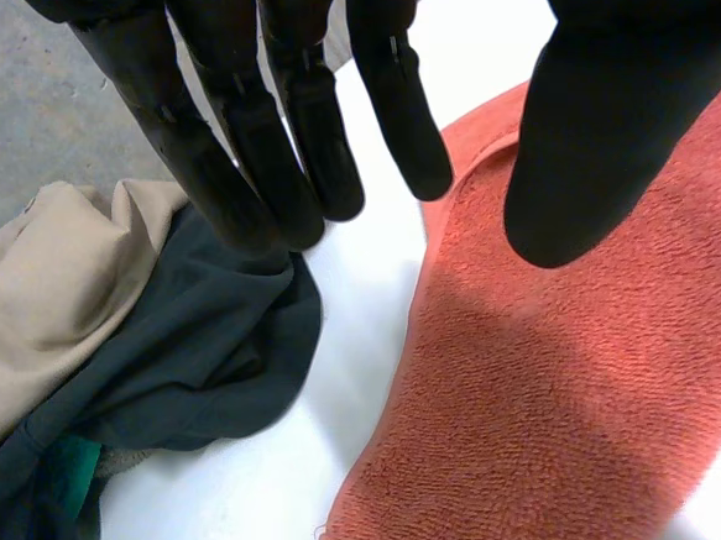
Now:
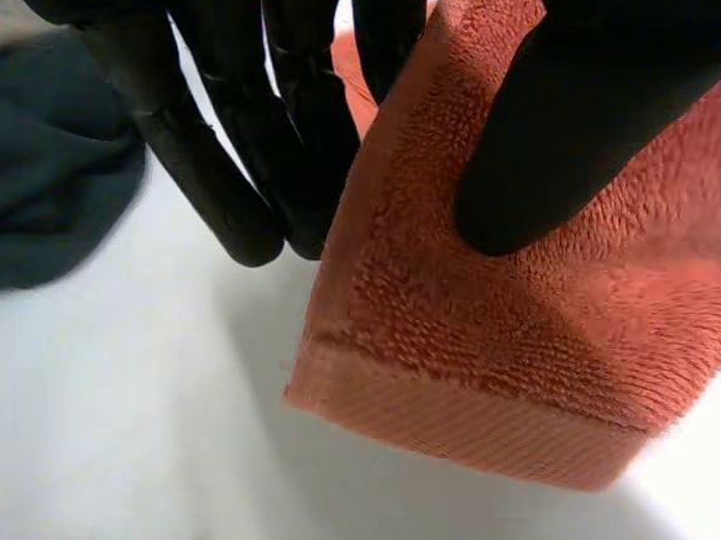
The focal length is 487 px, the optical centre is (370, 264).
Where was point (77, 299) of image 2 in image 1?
[303, 439]
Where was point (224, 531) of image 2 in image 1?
out of view
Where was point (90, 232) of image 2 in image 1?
[290, 367]
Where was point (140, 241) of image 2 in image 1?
[346, 367]
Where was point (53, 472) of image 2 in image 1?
out of view
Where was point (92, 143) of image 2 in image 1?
[274, 280]
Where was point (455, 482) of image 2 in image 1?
out of view
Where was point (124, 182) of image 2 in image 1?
[305, 310]
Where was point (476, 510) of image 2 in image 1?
out of view
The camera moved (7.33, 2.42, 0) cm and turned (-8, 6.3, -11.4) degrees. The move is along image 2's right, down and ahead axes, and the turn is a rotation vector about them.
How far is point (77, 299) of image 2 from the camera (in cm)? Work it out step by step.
In image 1: (303, 439)
Lens distortion: small
Corrected for the turn = (303, 439) rotated by (8, -6.3, 11.4) degrees = (225, 348)
Parallax in x = 225 - 77 = 148 px
Pixels from centre = 225 - 370 = -145 px
Depth = (focal length * move right - pixels from centre * move ahead) / parallax = (487 * 7.33 - (-145) * 0) / 148 = (3569.71 - 0) / 148 = 3569.71 / 148 = 24.1 cm
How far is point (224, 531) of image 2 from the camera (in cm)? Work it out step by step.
In image 1: out of view, so can't triangulate
Depth ≈ 14.4 cm
